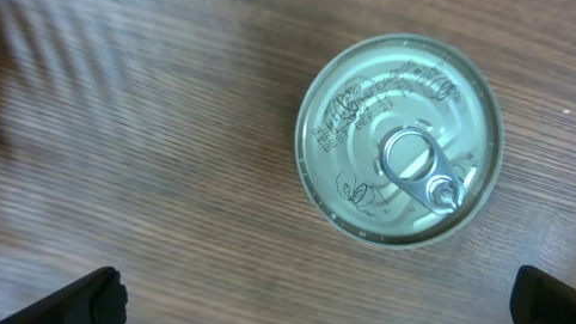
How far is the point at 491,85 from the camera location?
0.168m

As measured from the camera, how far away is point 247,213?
17.2 centimetres

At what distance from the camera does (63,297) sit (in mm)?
80

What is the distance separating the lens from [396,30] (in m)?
0.165

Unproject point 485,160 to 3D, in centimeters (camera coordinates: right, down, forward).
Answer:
(7.3, 0.0, 13.8)

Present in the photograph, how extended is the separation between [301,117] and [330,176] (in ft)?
0.077

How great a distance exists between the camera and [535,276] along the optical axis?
82 mm

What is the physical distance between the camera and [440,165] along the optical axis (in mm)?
138

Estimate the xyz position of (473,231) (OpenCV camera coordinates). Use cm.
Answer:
(8.7, 3.2, 17.5)

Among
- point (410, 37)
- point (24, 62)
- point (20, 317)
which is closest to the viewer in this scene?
point (20, 317)

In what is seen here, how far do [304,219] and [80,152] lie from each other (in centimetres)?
9.8

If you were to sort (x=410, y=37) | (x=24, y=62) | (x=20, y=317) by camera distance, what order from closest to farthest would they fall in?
(x=20, y=317), (x=410, y=37), (x=24, y=62)

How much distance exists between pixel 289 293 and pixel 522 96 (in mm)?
139

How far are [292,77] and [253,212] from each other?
61 mm

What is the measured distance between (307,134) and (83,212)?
4.07 inches

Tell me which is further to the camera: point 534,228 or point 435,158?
point 534,228

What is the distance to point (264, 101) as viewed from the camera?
0.549ft

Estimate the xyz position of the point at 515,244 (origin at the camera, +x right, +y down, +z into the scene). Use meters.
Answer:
(0.108, 0.039, 0.176)

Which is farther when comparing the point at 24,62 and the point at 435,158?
the point at 24,62

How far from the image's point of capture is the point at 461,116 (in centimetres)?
13.5

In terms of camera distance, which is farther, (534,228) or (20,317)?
(534,228)

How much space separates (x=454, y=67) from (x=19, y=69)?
0.563ft

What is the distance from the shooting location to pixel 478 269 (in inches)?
6.94
